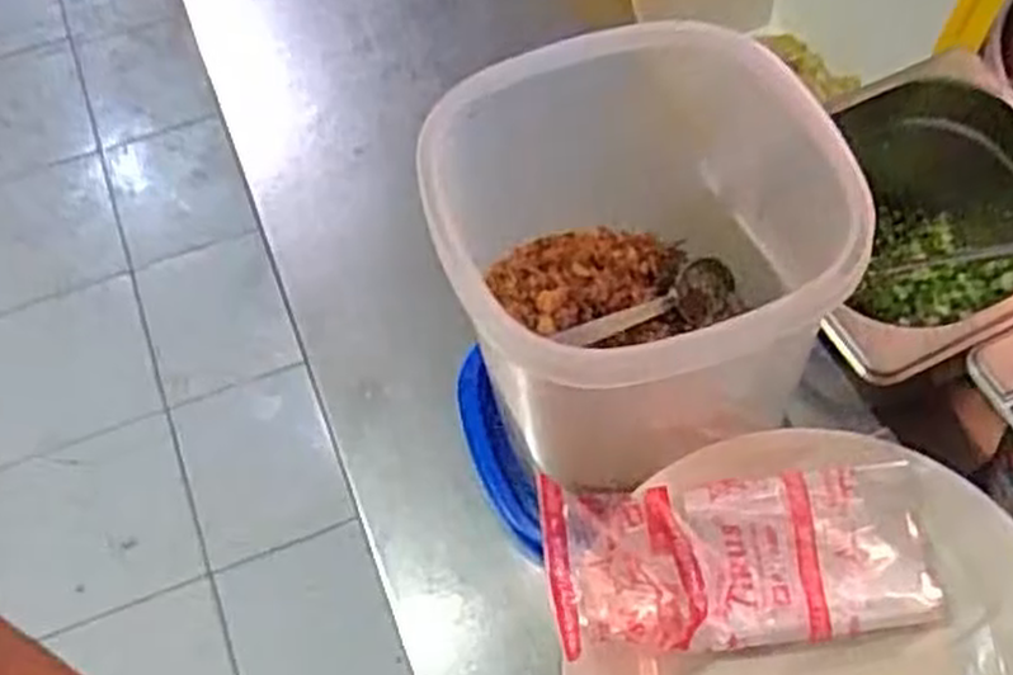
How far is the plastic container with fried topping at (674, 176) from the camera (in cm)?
45.8
